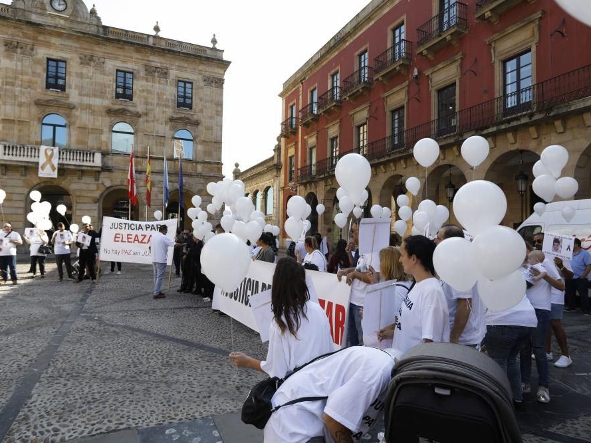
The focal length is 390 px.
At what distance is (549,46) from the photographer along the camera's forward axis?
38.4 feet

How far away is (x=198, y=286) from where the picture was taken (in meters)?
9.74

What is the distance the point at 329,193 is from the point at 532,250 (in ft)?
59.3

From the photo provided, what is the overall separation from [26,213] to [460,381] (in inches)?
1014

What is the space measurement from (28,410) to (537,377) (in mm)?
5214

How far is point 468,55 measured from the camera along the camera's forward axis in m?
14.4

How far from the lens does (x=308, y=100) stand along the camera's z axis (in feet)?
85.3

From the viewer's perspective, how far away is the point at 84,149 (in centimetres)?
2297

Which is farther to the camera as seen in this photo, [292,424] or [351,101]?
[351,101]

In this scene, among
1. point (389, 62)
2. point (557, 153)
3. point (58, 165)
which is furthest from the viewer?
point (58, 165)

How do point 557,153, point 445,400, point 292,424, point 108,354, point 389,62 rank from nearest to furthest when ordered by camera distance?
point 445,400
point 292,424
point 108,354
point 557,153
point 389,62

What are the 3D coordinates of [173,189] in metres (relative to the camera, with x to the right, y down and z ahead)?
(-7.90, -2.06, 24.84)

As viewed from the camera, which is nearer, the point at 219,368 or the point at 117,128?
the point at 219,368

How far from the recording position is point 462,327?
3.02m

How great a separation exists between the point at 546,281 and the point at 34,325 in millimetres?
7148

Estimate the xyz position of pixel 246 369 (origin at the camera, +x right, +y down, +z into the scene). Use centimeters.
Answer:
(-57, 173, 450)

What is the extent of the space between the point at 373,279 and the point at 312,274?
3.80 ft

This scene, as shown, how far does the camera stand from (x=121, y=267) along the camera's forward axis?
16.4m

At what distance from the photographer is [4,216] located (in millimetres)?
20973

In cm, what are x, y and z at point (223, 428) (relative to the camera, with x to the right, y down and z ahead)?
(-58, 167, 311)

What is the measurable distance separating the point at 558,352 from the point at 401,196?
23.5ft

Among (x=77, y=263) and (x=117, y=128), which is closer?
(x=77, y=263)

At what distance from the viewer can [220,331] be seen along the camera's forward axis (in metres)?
6.16
